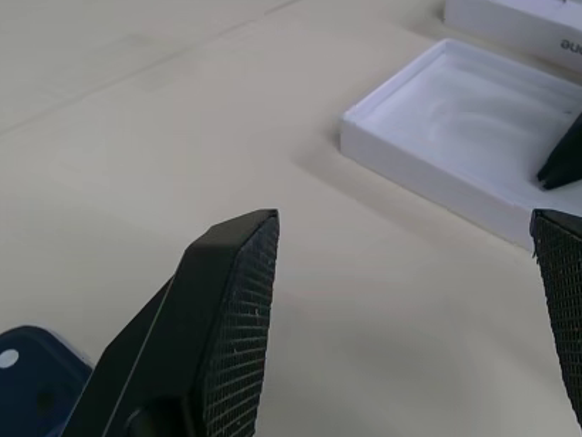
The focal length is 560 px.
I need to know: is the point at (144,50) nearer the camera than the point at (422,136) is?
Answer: No
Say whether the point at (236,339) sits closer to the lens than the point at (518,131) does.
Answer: Yes
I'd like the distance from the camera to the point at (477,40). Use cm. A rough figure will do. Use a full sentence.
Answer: Along the camera's viewing axis, the point at (477,40) is 30 cm out.
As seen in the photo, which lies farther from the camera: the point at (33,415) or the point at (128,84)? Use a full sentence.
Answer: Of the point at (33,415) and the point at (128,84), the one with the larger depth is the point at (128,84).
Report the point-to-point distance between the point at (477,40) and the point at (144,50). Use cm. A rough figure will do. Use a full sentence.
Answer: Taking depth into account, the point at (477,40) and the point at (144,50) are 18 cm apart.
